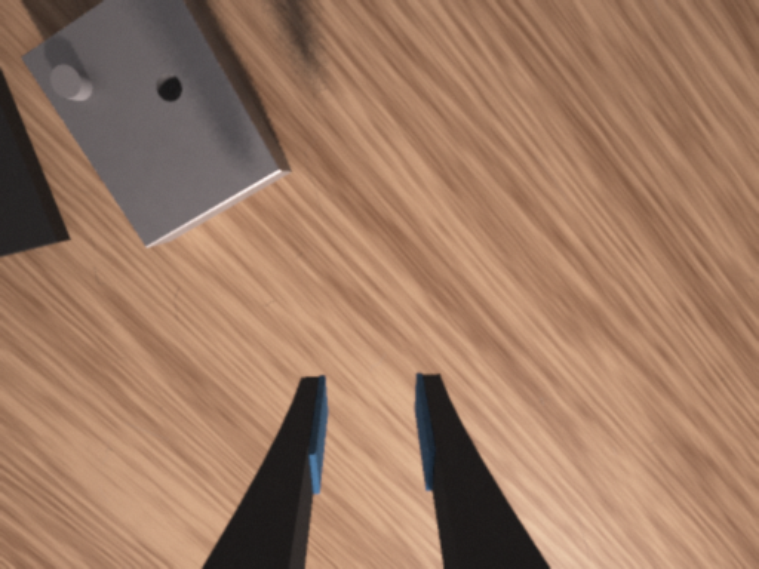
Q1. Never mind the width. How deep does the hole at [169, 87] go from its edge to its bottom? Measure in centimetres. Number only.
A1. 1.6

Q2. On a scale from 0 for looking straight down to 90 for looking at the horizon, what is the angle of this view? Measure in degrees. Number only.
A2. 14

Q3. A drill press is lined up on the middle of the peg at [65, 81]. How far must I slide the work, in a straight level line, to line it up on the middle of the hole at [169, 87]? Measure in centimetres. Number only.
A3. 3.8

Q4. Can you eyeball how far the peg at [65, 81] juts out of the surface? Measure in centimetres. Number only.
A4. 0.7

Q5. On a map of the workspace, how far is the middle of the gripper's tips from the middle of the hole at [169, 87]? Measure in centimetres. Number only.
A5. 13.9

